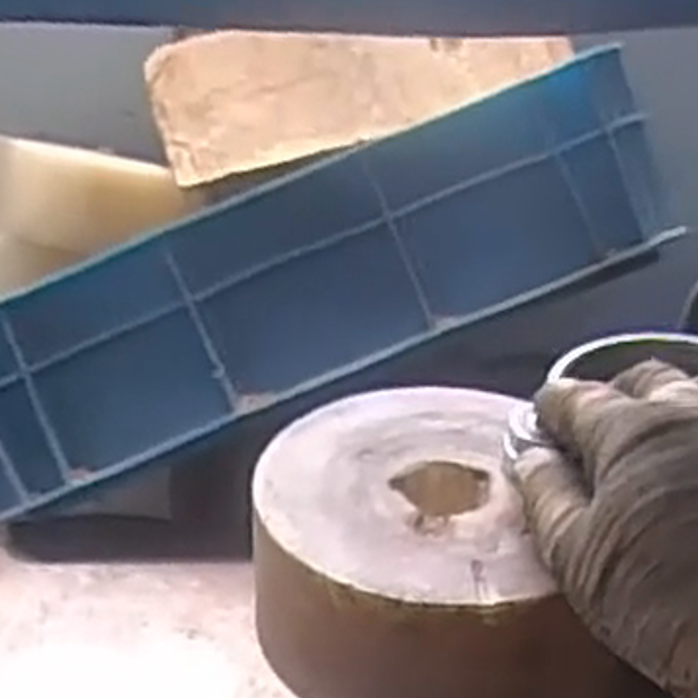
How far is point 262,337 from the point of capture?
0.803 metres

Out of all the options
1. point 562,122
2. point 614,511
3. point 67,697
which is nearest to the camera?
point 614,511

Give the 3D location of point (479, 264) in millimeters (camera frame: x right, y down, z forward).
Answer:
(75, -48, 810)

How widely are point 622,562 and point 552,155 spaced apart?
392mm

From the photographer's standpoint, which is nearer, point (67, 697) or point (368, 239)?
point (67, 697)

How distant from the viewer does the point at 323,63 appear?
0.833 metres

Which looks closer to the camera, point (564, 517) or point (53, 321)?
point (564, 517)

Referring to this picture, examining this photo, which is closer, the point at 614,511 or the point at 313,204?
the point at 614,511

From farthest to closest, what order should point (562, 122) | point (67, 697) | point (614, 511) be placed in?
point (562, 122) → point (67, 697) → point (614, 511)

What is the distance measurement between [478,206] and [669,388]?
0.323 m

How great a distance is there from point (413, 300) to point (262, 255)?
0.289 ft

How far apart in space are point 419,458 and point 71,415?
30.5 centimetres

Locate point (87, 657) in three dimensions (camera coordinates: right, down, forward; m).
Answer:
(-0.138, 0.162, 0.737)

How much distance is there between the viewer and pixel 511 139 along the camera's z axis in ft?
2.626

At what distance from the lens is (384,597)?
48.2 cm

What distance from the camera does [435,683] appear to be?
0.495 metres

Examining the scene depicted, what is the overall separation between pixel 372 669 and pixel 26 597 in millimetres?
335

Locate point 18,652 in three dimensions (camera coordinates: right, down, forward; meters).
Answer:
(-0.172, 0.158, 0.736)

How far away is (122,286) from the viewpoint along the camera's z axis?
801 millimetres

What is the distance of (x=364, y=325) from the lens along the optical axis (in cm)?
81.0

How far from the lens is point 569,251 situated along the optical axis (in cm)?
81.2

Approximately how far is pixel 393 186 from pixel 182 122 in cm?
12.3

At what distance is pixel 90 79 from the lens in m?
1.037
